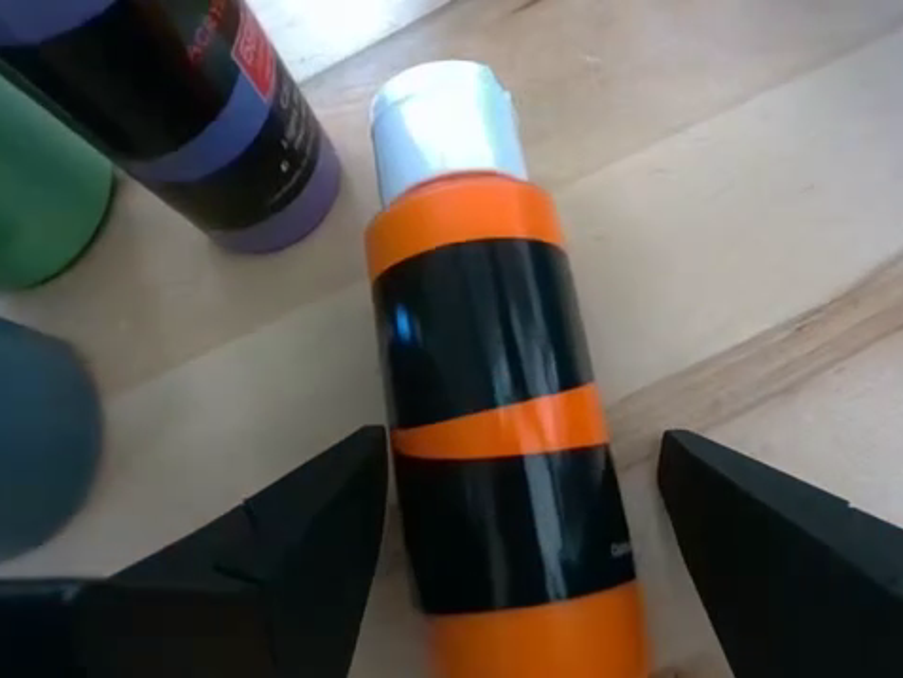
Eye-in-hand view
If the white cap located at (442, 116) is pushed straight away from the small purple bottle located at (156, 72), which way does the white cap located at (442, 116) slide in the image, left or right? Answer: right
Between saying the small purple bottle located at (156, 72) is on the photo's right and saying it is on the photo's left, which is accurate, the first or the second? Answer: the second
